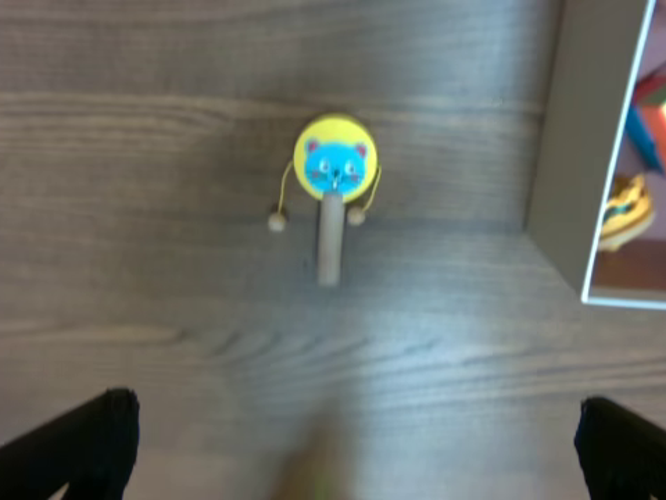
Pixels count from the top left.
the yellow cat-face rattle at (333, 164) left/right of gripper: Left
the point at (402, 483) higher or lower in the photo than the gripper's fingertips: Lower
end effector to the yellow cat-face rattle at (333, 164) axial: 7.5 in
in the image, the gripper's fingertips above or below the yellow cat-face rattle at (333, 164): Below
